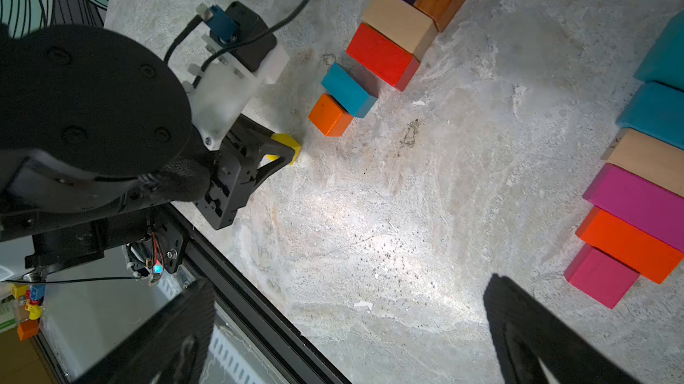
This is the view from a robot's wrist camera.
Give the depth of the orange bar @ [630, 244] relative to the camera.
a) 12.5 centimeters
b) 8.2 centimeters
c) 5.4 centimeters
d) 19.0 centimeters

d)

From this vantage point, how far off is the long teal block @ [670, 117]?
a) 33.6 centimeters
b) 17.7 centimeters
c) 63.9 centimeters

b)

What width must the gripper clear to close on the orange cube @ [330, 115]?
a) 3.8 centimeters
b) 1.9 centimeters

a)

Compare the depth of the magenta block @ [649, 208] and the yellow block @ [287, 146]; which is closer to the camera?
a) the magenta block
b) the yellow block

a)

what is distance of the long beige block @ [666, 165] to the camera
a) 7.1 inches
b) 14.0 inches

a)

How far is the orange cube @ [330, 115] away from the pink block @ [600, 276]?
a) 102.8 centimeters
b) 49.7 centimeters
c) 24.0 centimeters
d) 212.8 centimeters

c)

